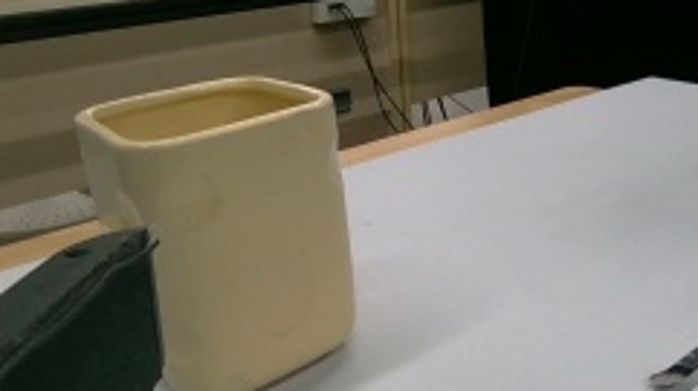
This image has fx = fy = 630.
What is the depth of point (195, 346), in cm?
23.0
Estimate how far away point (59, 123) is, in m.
1.33
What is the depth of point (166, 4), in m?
1.08
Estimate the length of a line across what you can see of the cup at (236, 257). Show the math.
Real span ≈ 13.2 cm
Edge pixels: (197, 84), (266, 384)
Span in pixels = √((266 - 197)² + (384 - 84)²) = 308 px
